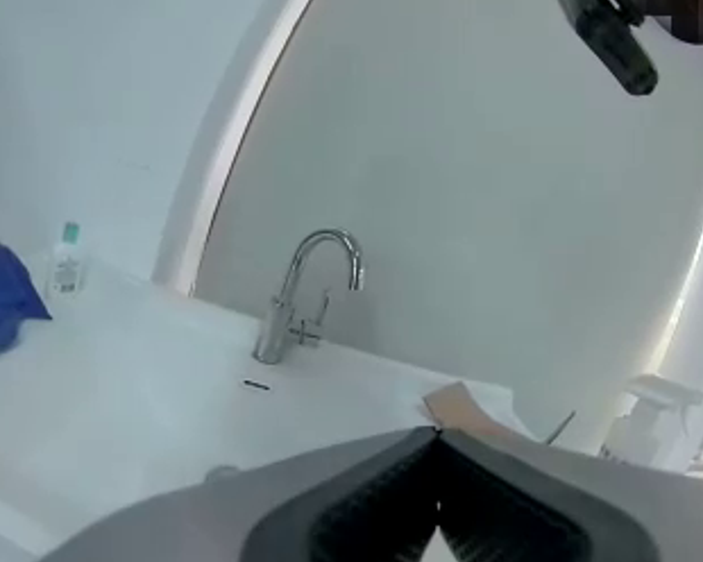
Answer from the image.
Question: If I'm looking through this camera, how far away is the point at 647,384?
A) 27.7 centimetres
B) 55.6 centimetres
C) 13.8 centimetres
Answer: A)

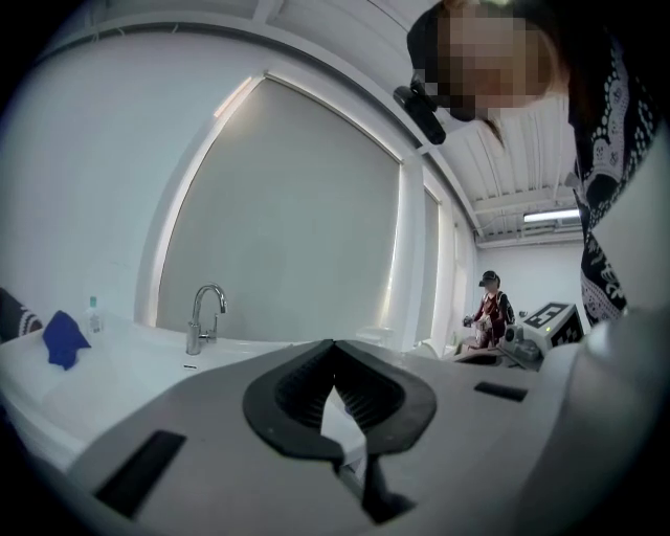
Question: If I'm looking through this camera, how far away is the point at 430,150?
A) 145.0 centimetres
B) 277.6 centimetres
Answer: A)

